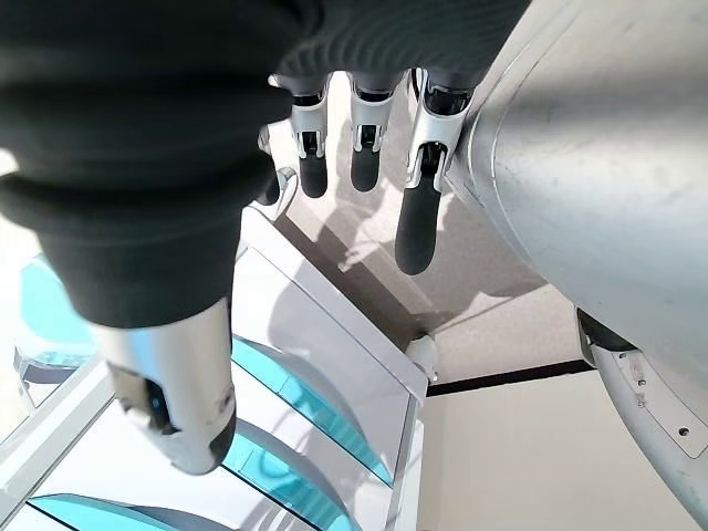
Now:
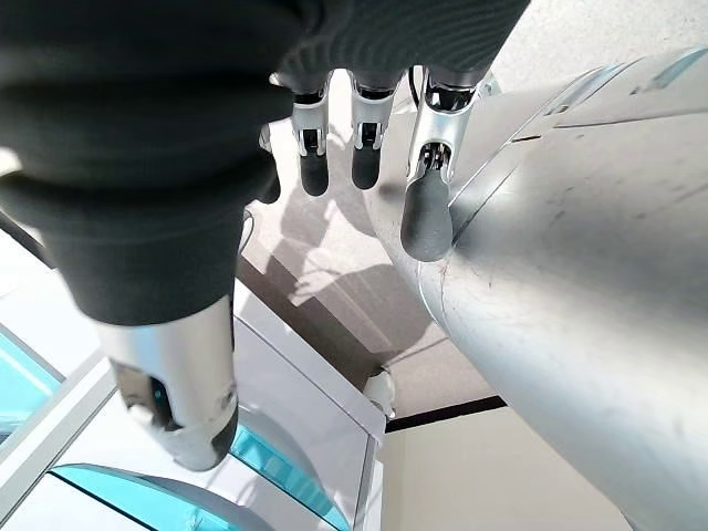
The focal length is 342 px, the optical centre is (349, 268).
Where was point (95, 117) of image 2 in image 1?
on the gripper
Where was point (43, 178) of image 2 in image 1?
on the gripper
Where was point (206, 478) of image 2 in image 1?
[262, 419]
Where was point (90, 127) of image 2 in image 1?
on the gripper
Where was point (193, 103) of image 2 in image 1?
on the gripper
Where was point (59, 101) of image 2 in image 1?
on the gripper
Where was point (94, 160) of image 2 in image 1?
on the gripper
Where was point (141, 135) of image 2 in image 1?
on the gripper
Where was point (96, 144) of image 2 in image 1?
on the gripper
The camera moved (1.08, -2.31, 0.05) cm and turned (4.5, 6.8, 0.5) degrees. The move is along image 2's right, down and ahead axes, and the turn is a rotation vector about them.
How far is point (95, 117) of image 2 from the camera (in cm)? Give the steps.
In image 1: it moves with the camera, so can't triangulate
Depth ≈ 4.0 cm
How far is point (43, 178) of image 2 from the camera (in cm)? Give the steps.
In image 1: it moves with the camera, so can't triangulate
Depth ≈ 4.6 cm
